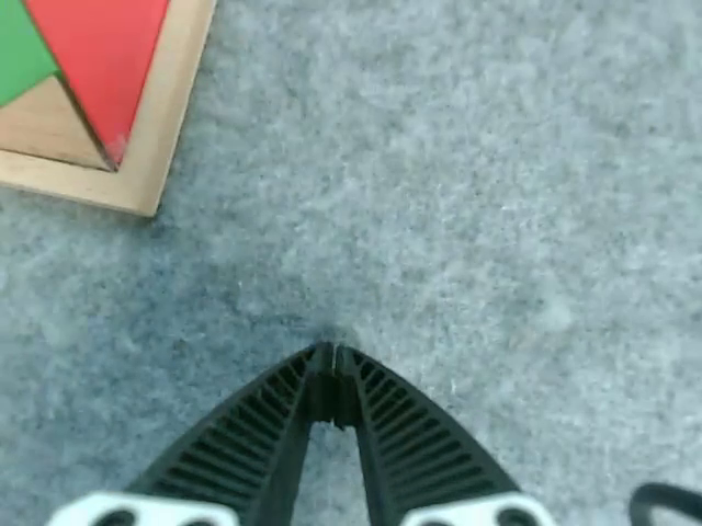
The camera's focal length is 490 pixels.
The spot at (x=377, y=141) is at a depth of 144 millimetres.
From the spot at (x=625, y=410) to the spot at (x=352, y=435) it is 71 millimetres.
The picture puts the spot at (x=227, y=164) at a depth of 148 millimetres.
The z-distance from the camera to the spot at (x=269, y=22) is 153 millimetres.
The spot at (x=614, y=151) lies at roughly 139 millimetres from the camera.
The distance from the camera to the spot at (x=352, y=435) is 133 millimetres.
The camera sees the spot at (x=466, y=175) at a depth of 141 millimetres.
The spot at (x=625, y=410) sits 128 millimetres from the camera.
